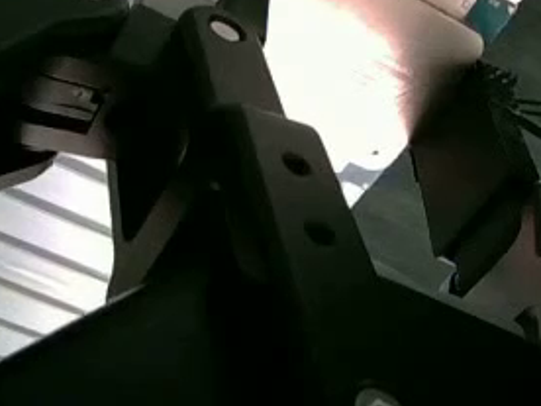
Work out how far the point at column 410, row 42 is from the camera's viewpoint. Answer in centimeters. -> 14.2 centimeters
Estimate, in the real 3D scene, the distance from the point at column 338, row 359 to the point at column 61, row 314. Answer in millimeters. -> 513 millimeters
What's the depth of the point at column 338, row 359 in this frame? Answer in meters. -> 0.067 meters
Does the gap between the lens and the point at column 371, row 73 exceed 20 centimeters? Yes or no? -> no
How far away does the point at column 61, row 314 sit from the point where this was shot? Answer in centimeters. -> 55.4 centimeters
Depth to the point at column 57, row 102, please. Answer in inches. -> 4.1 inches
